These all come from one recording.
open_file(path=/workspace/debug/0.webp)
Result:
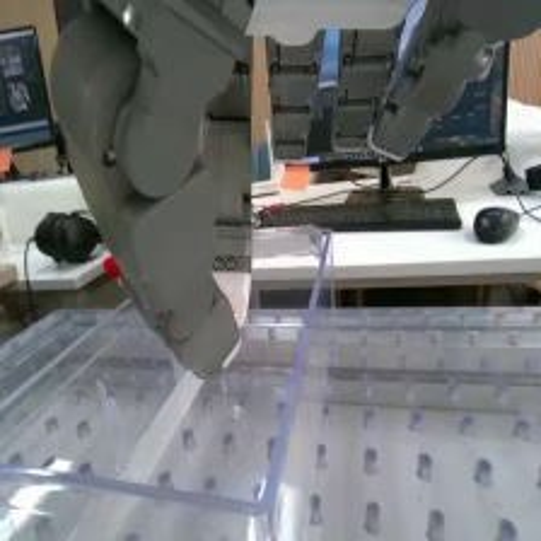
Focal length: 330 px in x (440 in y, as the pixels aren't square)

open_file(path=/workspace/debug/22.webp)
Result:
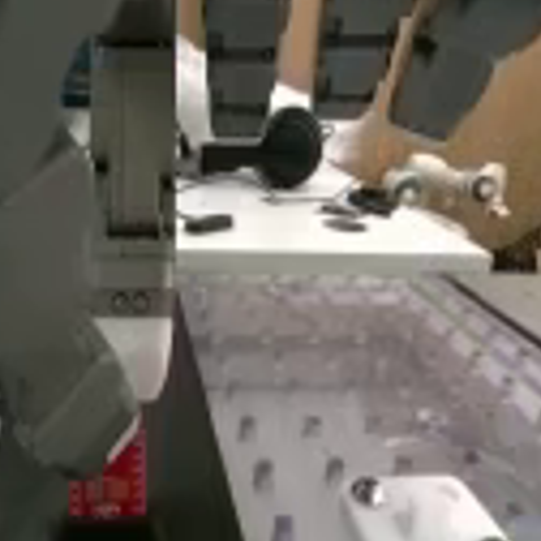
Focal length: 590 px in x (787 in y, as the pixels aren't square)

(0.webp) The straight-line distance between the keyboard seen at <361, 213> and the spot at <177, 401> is 0.629 metres.
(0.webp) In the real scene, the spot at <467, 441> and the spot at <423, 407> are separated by 0.025 metres, point to point.
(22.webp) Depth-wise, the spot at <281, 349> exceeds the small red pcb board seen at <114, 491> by 0.133 metres.
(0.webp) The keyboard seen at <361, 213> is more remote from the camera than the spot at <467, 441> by 0.597 metres.
